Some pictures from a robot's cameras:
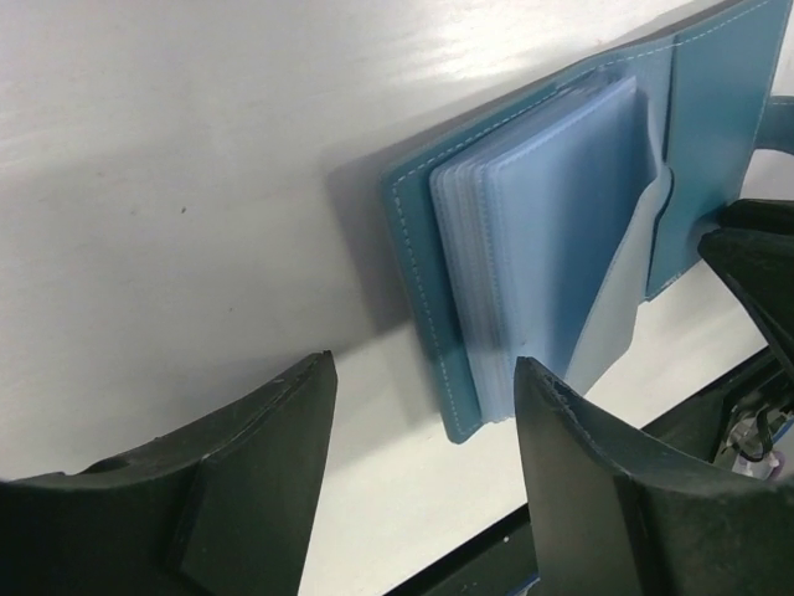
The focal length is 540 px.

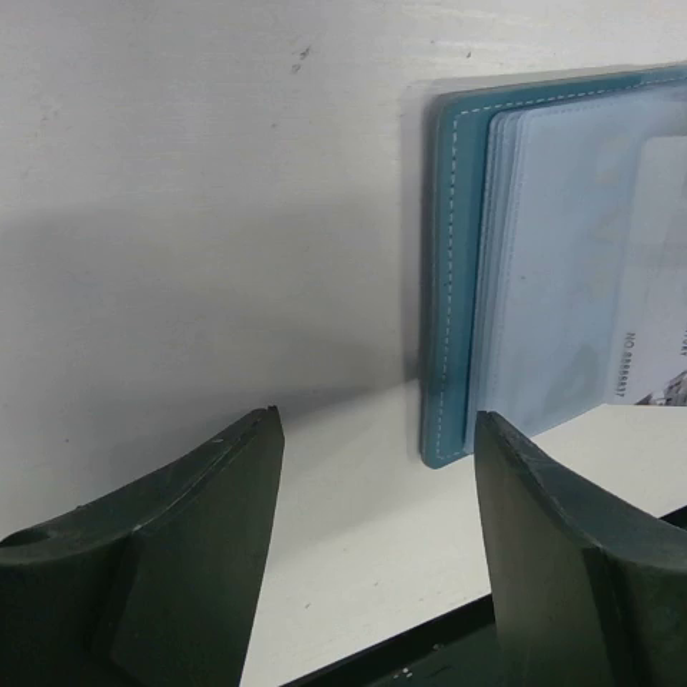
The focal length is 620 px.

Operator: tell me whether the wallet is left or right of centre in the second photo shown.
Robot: Right
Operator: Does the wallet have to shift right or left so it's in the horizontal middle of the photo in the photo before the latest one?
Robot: Left
